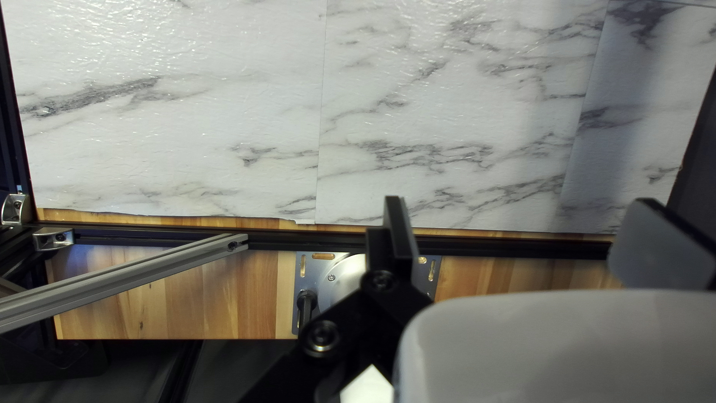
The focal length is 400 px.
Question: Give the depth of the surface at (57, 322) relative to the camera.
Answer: about 49.7 centimeters

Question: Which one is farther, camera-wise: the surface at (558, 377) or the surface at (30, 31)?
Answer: the surface at (30, 31)

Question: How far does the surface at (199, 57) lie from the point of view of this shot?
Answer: about 40.8 centimeters

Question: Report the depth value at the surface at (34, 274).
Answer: about 46.6 centimeters

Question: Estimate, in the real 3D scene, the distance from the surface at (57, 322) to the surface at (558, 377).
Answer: about 60.4 centimeters

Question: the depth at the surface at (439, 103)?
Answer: about 45.0 centimeters

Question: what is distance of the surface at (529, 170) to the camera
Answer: about 48.9 centimeters

